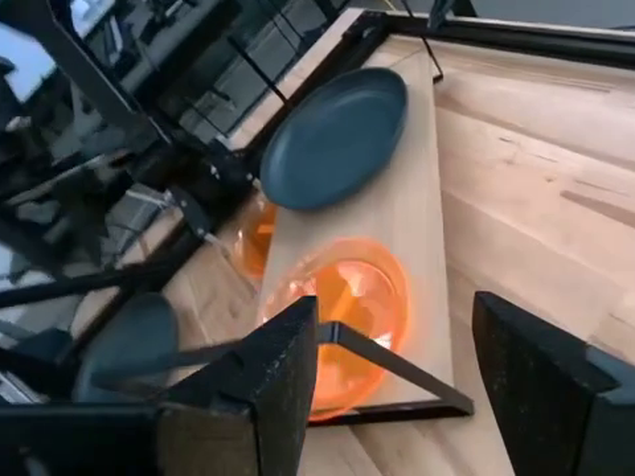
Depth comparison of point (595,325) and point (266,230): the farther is point (266,230).
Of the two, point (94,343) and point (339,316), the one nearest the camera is point (339,316).
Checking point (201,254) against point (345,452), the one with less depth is point (345,452).
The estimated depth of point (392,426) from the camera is 34 centimetres.
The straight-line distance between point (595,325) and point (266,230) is 40 centimetres.
